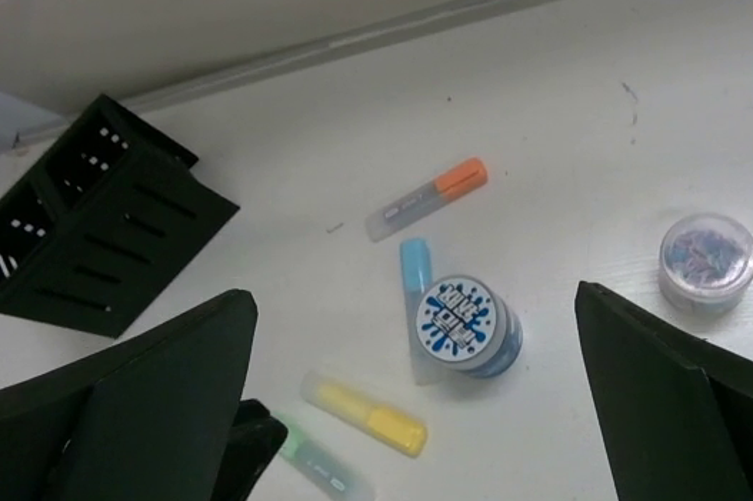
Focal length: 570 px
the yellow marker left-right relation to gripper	Left
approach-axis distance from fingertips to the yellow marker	0.083 metres
